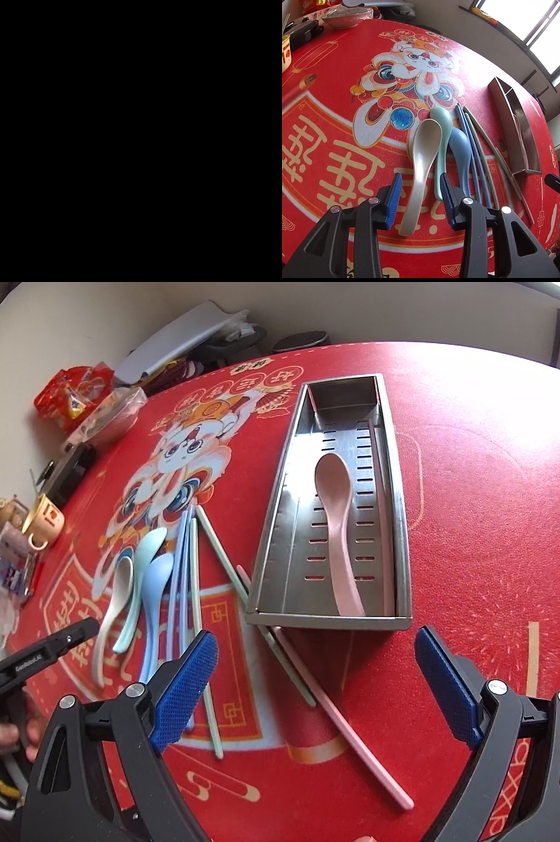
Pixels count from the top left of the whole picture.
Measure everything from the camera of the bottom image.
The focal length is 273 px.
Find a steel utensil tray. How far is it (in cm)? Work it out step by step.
Position in the image: (270, 533)
Opposite edges: (268, 506), (402, 501)
Size in the image = sqrt((402 - 268)^2 + (506 - 501)^2) = 134 px
True size ≈ 9.4 cm
Distance from the camera = focal length * true size / size in the image = 273 * 9.4 / 134 = 19.2 cm
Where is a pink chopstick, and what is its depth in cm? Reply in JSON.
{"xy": [346, 726], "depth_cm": 14.8}
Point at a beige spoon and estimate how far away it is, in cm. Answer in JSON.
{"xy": [113, 603], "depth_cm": 23.4}
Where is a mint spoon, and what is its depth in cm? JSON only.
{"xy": [140, 573], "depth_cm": 23.8}
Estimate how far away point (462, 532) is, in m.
0.19
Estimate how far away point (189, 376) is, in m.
0.71
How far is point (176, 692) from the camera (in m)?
0.08
